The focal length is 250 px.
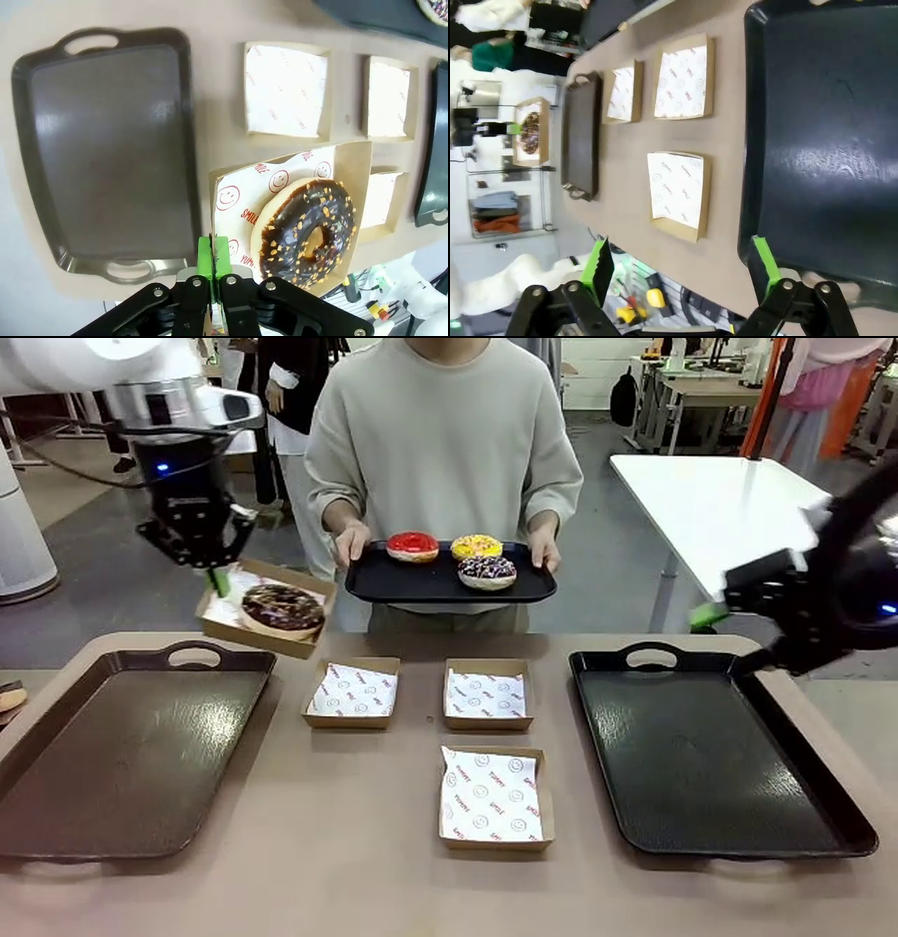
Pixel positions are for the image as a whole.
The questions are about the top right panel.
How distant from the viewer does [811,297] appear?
0.278ft

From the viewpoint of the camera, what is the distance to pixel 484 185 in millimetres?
2993

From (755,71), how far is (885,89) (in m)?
0.18

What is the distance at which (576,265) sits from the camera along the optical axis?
80.7 cm

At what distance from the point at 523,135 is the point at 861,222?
0.63 meters

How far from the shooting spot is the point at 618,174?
2.044ft

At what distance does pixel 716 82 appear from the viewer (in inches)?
15.49

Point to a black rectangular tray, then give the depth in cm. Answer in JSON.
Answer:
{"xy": [828, 141], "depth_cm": 26.9}

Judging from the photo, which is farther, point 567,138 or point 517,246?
point 517,246

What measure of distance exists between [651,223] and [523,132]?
352 mm

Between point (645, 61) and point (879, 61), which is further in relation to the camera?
point (645, 61)

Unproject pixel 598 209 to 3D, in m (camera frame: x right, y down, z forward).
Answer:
(-0.231, 0.105, 0.718)

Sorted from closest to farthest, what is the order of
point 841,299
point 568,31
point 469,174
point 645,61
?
point 841,299
point 645,61
point 568,31
point 469,174

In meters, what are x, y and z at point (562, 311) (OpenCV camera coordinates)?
(-0.047, 0.056, 0.085)

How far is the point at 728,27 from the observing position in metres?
0.36

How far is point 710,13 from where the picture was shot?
389 millimetres

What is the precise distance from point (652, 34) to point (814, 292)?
562 millimetres

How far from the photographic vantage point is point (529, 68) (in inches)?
84.86
